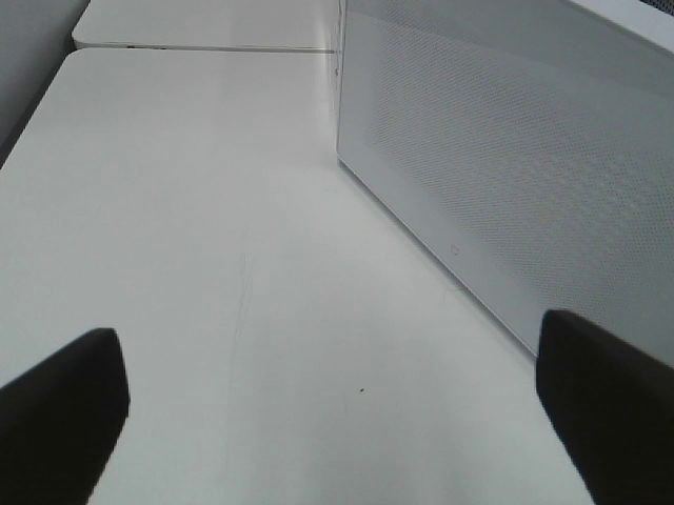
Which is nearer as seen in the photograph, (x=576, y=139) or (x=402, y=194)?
(x=576, y=139)

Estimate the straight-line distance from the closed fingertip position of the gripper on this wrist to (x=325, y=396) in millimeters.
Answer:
274

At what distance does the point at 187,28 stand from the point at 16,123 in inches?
10.08

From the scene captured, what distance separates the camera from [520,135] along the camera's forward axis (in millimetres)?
322

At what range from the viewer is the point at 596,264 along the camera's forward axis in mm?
312

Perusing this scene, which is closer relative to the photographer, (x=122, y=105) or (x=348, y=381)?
(x=348, y=381)

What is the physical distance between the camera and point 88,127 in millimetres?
577

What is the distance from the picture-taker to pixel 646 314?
29.6 centimetres

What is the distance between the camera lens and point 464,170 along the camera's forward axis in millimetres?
380

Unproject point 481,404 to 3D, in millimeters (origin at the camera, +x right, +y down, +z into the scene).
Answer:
(107, 127, 380)

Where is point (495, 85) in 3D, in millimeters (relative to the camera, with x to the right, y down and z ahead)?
(100, -89, 324)

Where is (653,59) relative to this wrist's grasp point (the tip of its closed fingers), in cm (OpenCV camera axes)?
(14.5, -10.9, 11.8)

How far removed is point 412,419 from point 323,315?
0.106 metres

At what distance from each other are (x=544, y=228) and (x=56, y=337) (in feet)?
1.202

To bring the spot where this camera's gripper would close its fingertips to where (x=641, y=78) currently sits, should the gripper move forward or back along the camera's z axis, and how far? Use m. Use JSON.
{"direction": "forward", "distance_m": 0.126}

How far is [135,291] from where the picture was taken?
43.5cm

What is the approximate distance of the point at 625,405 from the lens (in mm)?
91

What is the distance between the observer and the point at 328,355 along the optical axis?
0.402m

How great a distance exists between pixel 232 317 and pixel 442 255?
18.7 cm

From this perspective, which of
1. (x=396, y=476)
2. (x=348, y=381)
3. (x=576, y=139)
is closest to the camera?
(x=576, y=139)

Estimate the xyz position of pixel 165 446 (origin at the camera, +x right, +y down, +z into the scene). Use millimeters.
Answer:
(-114, 146, 353)

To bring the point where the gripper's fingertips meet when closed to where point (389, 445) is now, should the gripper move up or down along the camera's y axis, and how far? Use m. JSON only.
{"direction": "down", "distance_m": 0.116}

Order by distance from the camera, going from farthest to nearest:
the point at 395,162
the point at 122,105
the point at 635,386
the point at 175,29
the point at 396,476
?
the point at 175,29 > the point at 122,105 > the point at 395,162 > the point at 396,476 > the point at 635,386

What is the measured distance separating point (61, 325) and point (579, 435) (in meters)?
0.406

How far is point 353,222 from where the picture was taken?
1.622 ft

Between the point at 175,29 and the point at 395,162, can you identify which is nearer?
the point at 395,162

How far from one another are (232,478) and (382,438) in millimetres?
103
